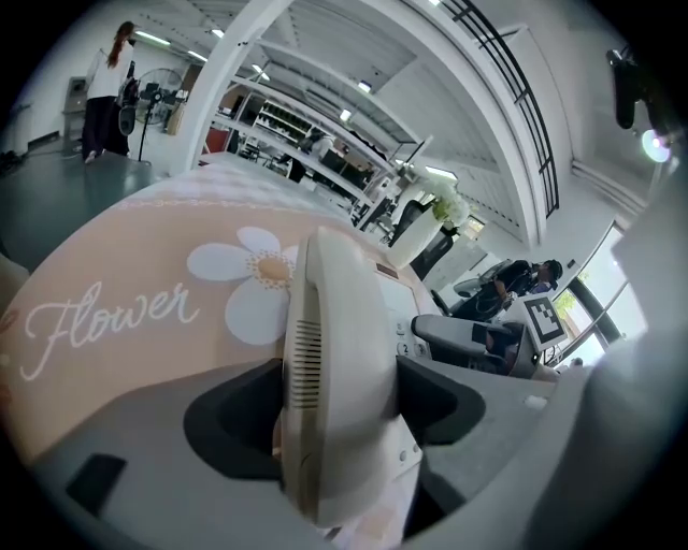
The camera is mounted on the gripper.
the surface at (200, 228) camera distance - 0.16 meters
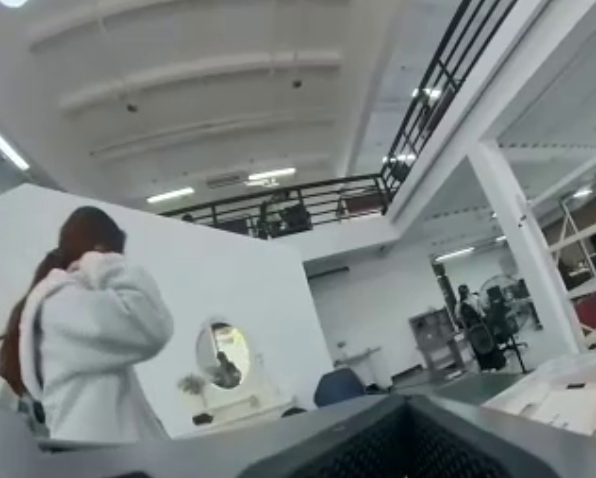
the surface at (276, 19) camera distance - 4.26 meters
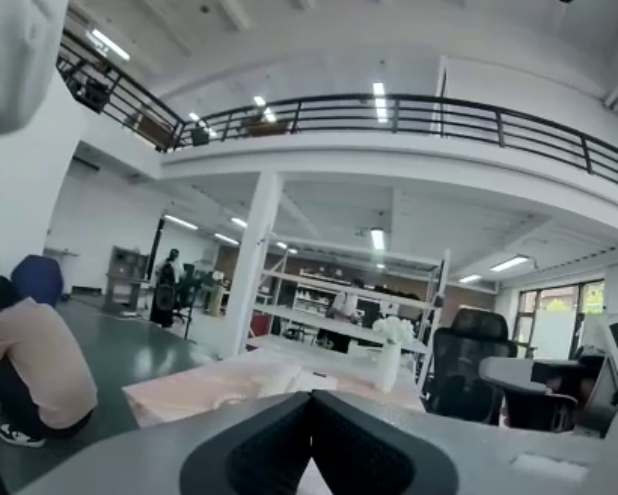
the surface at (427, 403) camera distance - 1.01 meters
